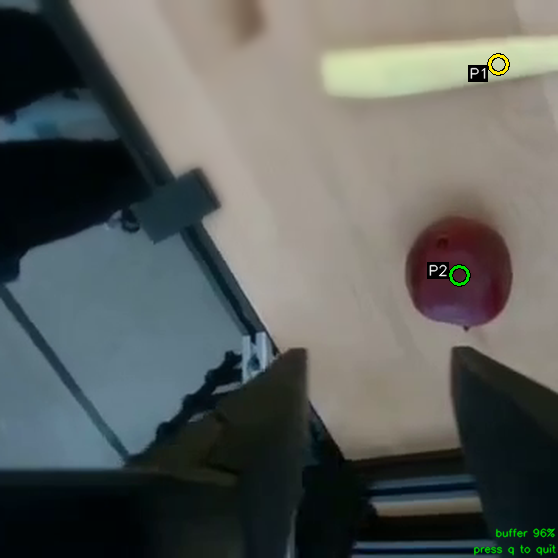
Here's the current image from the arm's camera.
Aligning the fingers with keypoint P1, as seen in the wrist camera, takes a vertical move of seven centimetres up.
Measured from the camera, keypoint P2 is twenty centimetres away.
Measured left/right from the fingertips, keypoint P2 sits four centimetres right.
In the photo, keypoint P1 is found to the right of the gripper.
